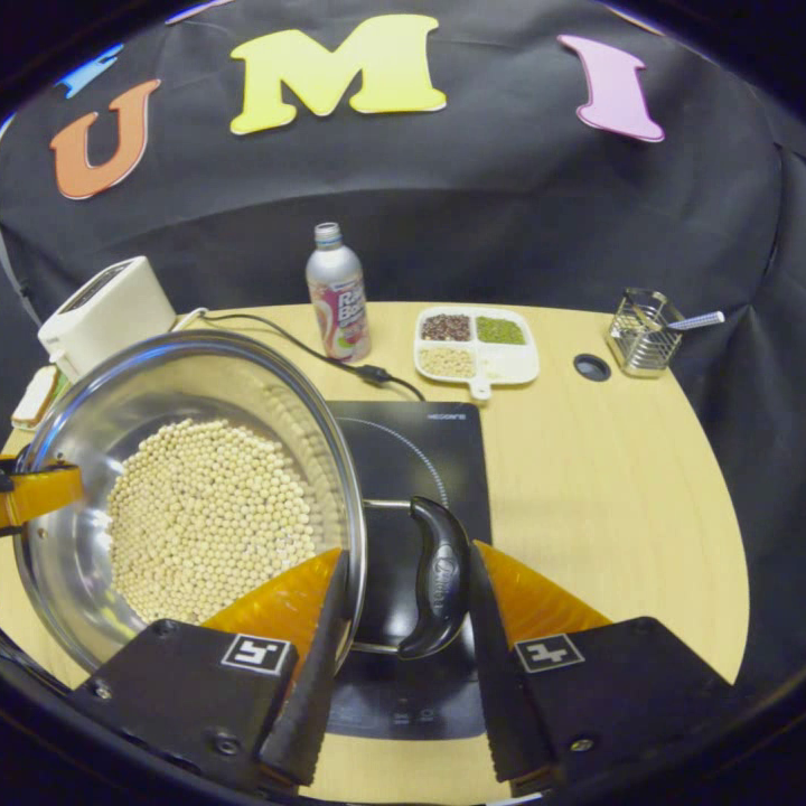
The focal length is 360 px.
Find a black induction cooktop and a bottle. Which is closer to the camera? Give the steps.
Black induction cooktop: at (415, 448), depth ≈ 31.2 cm
Bottle: at (338, 293), depth ≈ 37.4 cm
Compare the depths: 31.2 < 37.4
Answer: black induction cooktop
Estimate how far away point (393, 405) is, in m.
0.34
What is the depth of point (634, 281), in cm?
54.1
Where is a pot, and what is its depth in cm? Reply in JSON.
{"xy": [129, 403], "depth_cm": 20.8}
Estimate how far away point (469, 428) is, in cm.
32.0
